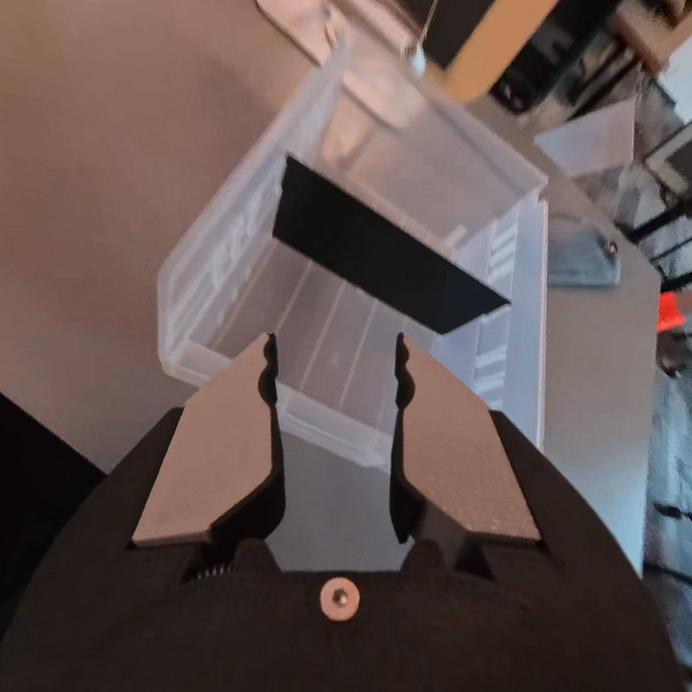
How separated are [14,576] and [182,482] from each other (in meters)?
0.342

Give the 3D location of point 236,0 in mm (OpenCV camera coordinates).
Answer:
(-124, -386, 404)

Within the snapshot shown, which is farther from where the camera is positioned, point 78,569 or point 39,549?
point 39,549

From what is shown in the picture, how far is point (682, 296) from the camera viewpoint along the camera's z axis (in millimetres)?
1429

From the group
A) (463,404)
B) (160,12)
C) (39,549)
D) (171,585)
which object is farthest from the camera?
(160,12)

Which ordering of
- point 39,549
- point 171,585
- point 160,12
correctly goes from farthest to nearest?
1. point 160,12
2. point 39,549
3. point 171,585

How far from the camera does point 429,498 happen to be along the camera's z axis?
0.066 meters

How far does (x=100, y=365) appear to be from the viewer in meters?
0.204

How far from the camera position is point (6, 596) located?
0.255m

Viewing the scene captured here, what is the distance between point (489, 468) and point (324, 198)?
220 mm

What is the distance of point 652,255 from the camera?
2.772 metres

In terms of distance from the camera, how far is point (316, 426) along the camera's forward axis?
0.183m

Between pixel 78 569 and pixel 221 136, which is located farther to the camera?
pixel 221 136

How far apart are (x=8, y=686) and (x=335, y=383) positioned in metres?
0.230

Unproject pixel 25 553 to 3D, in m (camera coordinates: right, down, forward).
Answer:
(-0.266, 0.173, 0.261)

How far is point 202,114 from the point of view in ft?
1.043

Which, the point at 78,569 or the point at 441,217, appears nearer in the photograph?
the point at 78,569

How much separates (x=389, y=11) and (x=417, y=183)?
0.150 m

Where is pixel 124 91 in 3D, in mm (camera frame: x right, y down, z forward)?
(-185, -210, 291)

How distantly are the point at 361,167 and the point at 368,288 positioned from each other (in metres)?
0.156

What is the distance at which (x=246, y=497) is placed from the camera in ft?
0.215

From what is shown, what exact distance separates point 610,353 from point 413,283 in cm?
34.8

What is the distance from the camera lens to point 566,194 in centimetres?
59.0
